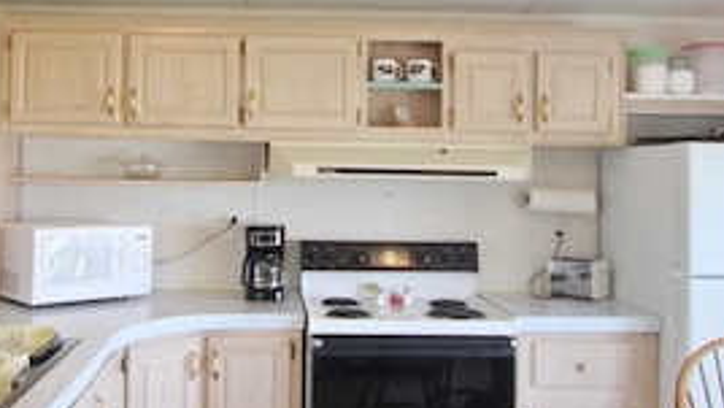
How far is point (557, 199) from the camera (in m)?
3.078
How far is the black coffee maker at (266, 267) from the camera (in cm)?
297.3
